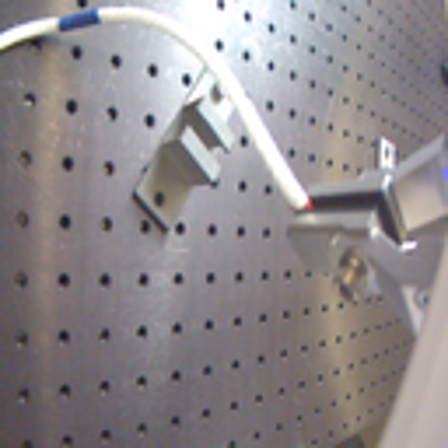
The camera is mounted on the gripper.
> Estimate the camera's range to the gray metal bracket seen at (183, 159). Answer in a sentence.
It's 21.2 cm away.
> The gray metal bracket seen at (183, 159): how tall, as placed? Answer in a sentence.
It's 2.9 cm tall.
